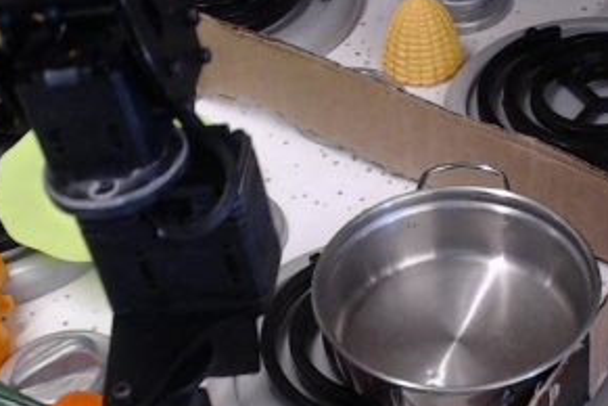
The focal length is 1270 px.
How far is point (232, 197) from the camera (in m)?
0.331
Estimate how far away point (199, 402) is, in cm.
35.8
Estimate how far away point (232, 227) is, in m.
0.337
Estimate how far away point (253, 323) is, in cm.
42.4
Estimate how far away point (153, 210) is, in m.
0.335
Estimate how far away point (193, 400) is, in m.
0.357
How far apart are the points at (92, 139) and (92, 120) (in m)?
0.006
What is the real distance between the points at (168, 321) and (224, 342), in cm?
6.7
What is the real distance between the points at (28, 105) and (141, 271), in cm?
5.6
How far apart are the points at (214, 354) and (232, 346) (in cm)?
0.8
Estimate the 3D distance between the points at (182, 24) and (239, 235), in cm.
5.8
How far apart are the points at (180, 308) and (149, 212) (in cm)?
3.5
